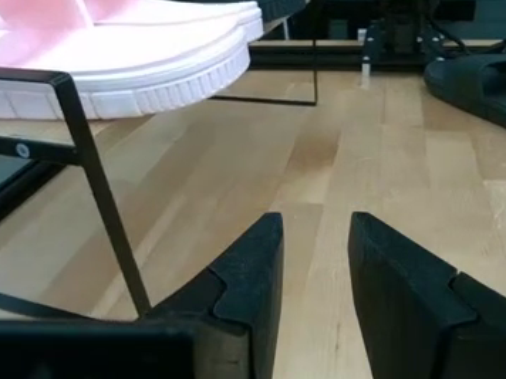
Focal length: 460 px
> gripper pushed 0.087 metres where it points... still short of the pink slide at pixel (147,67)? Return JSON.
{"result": true}
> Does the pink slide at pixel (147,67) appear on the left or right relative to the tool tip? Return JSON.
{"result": "left"}
